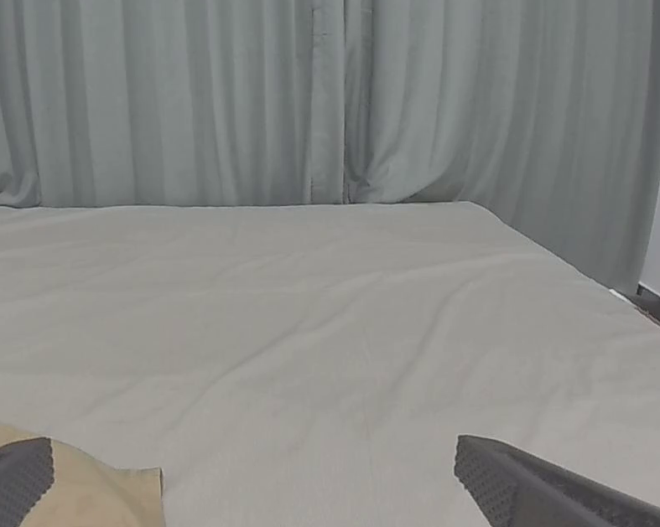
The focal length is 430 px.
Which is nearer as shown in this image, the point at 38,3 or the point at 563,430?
the point at 563,430

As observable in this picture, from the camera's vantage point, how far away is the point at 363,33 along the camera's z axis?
4.206ft

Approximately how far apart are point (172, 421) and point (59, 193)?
1.240 m

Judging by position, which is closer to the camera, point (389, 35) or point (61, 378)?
point (61, 378)

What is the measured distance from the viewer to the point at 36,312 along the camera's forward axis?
26.55 inches

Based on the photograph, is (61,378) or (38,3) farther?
(38,3)

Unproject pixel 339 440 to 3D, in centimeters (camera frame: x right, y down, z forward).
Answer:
(1.4, 19.8, 47.7)

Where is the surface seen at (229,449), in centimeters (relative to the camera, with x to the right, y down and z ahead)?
(-10.5, 20.5, 45.0)

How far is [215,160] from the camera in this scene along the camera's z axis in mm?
1383

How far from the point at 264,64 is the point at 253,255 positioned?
2.207ft

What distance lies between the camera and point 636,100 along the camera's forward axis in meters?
1.403

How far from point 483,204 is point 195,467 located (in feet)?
4.540

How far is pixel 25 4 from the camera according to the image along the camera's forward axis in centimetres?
104.2

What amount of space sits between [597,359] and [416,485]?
0.405 m

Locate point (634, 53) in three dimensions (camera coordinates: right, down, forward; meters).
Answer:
(1.142, -0.725, 1.336)

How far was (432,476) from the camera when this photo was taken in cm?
43.4

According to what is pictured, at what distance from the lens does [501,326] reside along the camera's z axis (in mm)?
739

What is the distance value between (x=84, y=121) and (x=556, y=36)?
5.396ft

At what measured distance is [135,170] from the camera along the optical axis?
1.372 meters

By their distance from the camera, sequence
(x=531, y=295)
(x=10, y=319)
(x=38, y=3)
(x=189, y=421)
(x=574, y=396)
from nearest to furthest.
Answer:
(x=189, y=421) → (x=574, y=396) → (x=10, y=319) → (x=531, y=295) → (x=38, y=3)

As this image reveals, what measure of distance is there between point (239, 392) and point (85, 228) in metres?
0.871

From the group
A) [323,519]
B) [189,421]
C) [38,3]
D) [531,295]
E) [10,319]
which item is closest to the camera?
[323,519]

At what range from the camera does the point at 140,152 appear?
134.4cm
